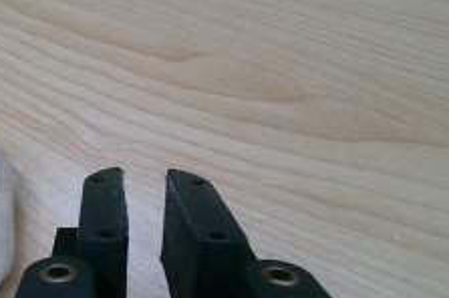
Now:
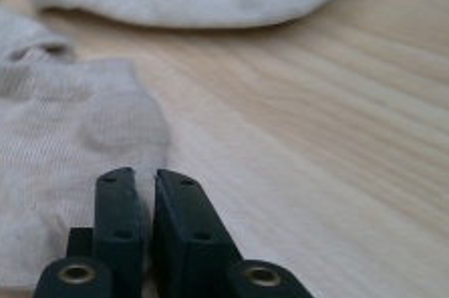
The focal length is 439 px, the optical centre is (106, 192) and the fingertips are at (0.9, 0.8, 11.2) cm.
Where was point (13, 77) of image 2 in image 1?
out of view
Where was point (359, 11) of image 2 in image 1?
[181, 71]
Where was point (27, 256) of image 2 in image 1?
out of view
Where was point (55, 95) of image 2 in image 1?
out of view
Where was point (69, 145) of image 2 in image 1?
out of view
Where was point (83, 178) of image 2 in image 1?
out of view
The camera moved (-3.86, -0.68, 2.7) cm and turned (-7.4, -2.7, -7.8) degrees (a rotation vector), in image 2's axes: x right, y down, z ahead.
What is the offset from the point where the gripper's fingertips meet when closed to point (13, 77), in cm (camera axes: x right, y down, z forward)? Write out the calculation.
Match in image 1: out of view, so can't triangulate
Estimated depth ≈ 12.1 cm
Right of the camera = (x - centre x) * depth / focal length = (13 - 106) * 12.1 / 439 = -2.6 cm
Down from the camera = (y - centre y) * depth / focal length = (77 - 192) * 12.1 / 439 = -3.2 cm
Offset = (right, down, depth) - fingertips = (-2.6, -3.2, 12.1) - (0.9, 0.8, 11.2) = (-3.5, -4.0, 0.9) cm
Between the fingers? no
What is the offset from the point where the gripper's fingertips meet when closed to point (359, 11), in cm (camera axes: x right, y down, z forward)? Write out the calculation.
Match in image 1: (181, 71)
Lens distortion: small
Corrected for the turn = (181, 71) rotated by (7.4, 2.7, 7.8) degrees = (227, 20)
Disparity in x = 227 - 359 = -132 px
Pixels from centre = 227 - 106 = 121 px
Depth = (focal length * move right - pixels from centre * move ahead) / disparity = (439 * (-3.86) - 121 * 2.7) / (-132) = (-1694.54 - 326.7) / (-132) = -2021.24 / (-132) = 15.3 cm
Right of the camera = (x - centre x) * depth / focal length = (359 - 106) * 15.3 / 439 = 8.8 cm
Down from the camera = (y - centre y) * depth / focal length = (11 - 192) * 15.3 / 439 = -6.3 cm
Offset = (right, down, depth) - fingertips = (8.8, -6.3, 15.3) - (0.9, 0.8, 11.2) = (7.9, -7.1, 4.1) cm
Between the fingers? no
